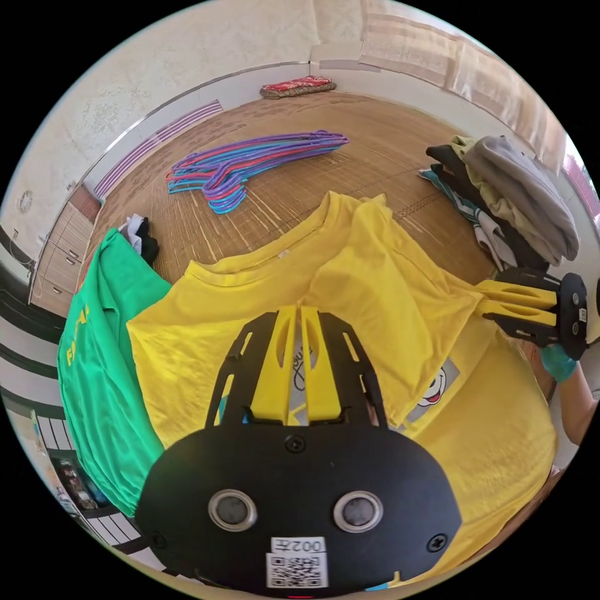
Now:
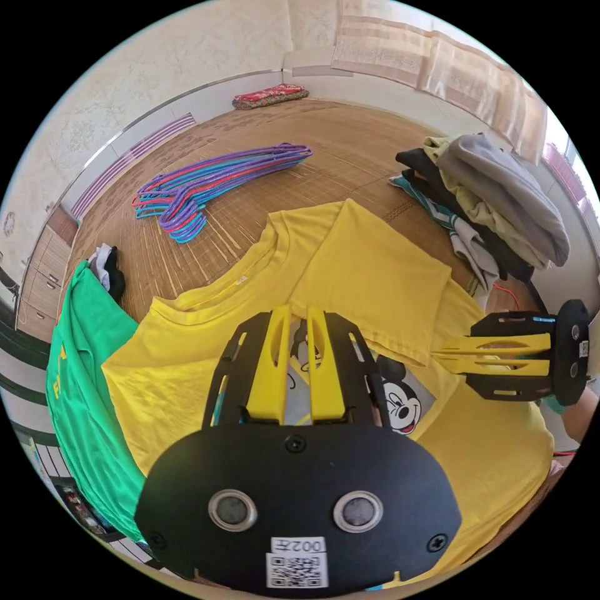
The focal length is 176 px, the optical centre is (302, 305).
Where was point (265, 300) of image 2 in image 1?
[308, 264]
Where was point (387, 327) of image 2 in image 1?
[419, 298]
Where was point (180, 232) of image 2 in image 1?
[221, 202]
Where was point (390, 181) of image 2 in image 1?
[420, 173]
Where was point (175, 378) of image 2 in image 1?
[208, 336]
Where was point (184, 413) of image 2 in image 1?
[215, 370]
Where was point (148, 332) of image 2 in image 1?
[181, 293]
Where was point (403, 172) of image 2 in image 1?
[432, 166]
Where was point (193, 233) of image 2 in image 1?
[233, 204]
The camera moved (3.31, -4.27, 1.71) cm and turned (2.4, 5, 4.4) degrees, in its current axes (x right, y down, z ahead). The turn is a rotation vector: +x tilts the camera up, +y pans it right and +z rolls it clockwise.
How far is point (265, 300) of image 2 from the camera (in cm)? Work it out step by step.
Match in image 1: (308, 264)
Lens distortion: small
Corrected for the turn = (308, 264) rotated by (-2.4, -5, -4.4) degrees = (290, 272)
Shift in y = 272 - 300 = -28 px
Pixels from centre = 272 - 305 = -33 px
Depth = (focal length × move down - pixels from centre × move ahead) / shift = (176 × (-4.27) - (-33) × 1.71) / (-28) = (-751.52 - (-56.43)) / (-28) = -695.09 / (-28) = 24.8 cm
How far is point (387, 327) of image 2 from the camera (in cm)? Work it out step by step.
Match in image 1: (419, 298)
Lens distortion: too large to triangulate
Depth ≈ 22.3 cm
